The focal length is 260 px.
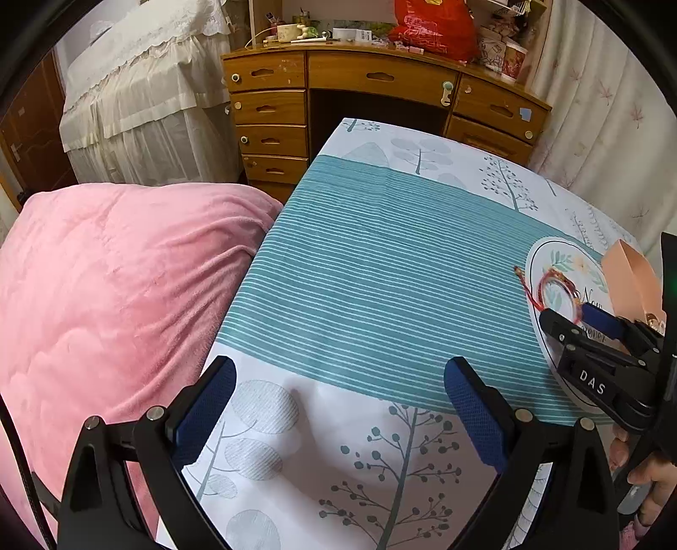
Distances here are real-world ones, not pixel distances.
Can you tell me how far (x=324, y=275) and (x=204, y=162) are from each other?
107.3 centimetres

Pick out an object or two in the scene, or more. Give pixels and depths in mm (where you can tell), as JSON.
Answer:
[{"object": "pink blanket", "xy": [105, 296]}, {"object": "bracelet", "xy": [554, 288]}, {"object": "teal striped cloth", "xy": [381, 270], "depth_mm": 194}]

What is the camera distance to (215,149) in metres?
0.940

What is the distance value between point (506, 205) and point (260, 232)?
39.0cm

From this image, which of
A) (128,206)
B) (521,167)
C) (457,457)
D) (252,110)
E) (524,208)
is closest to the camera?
(457,457)

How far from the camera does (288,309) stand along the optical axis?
177 mm

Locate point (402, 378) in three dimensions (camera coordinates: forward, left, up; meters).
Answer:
(0.154, -0.041, -0.057)

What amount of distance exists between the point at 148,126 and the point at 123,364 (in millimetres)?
1120

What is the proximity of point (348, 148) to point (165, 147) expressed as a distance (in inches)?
43.60

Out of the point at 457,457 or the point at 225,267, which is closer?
the point at 457,457

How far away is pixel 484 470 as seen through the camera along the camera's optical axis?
11.7 cm

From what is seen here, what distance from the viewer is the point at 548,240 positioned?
22.1 centimetres

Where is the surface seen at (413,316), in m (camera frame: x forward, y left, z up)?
(0.175, -0.053, -0.020)

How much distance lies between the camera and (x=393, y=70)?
59.2 centimetres

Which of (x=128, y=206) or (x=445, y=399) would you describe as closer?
(x=445, y=399)

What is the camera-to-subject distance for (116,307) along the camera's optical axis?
304 mm

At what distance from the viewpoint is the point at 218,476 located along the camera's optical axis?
0.383 ft

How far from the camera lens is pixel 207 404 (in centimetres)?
8.2
